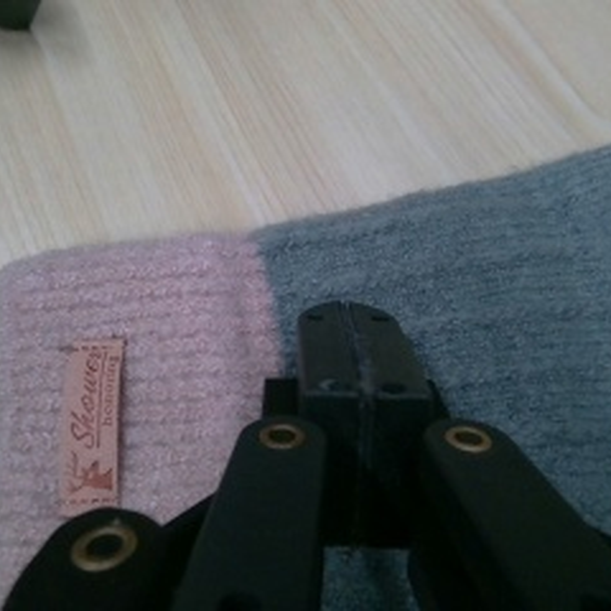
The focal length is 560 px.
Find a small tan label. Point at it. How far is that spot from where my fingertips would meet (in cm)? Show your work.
Where the fingertips would meet: at (330, 337), depth ≈ 11.2 cm
Small tan label: at (95, 360), depth ≈ 12.3 cm
Ahead = object depth − fingertip depth = 12.3 − 11.2 = 1.1 cm
Right of the fingertips ≈ -5.1 cm
Down from the fingertips ≈ 0.6 cm
Total distance = √(ahead² + right² + down²) = √(1.1² + (-5.1)² + 0.6²) = 5.3 cm
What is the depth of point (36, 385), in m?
0.121
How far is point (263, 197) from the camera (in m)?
0.134
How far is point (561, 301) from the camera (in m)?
0.123
